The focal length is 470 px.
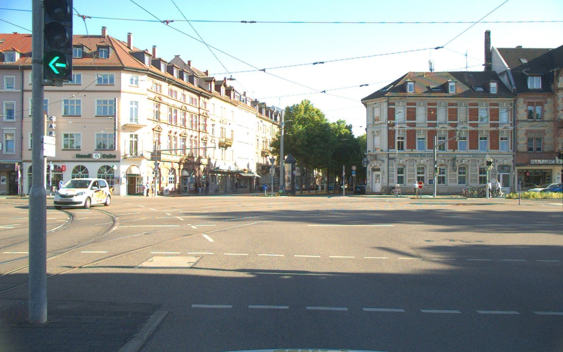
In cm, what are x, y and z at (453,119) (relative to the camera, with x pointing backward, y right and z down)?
(-5673, 2006, -610)

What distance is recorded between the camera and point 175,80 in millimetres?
63427

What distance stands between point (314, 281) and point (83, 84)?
2193 inches

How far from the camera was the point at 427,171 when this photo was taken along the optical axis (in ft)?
186

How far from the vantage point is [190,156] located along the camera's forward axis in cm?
6909

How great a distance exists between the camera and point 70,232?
12796 millimetres

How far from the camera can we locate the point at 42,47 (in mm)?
4475

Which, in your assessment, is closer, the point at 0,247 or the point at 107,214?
the point at 0,247

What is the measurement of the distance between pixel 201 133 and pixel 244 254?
64678mm

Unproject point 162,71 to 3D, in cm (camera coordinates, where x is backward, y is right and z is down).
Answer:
(-6429, -1678, -1313)

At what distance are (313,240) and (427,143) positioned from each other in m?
48.1

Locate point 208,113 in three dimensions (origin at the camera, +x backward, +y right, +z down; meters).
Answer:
(-74.67, -12.25, -9.04)

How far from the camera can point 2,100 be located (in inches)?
2188

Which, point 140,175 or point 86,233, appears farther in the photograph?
point 140,175

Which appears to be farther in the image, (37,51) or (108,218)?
(108,218)

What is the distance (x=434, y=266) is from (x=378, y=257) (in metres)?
1.24

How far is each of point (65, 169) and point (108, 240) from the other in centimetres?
4912

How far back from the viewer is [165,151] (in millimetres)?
61995

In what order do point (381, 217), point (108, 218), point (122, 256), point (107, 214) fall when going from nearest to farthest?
point (122, 256) → point (108, 218) → point (381, 217) → point (107, 214)

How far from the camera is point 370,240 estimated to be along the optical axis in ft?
38.9

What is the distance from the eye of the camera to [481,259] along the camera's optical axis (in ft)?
30.9

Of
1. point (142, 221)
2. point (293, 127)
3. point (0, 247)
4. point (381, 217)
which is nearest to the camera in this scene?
point (0, 247)

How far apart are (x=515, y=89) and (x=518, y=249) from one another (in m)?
52.3
